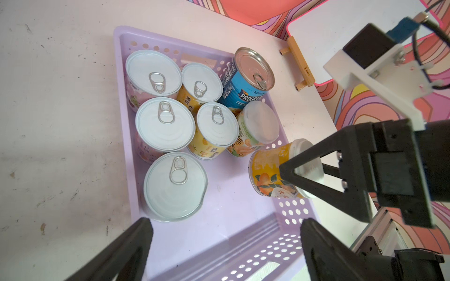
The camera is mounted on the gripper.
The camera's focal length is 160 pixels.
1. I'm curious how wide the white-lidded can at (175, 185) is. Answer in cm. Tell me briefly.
Best guess: 7.1cm.
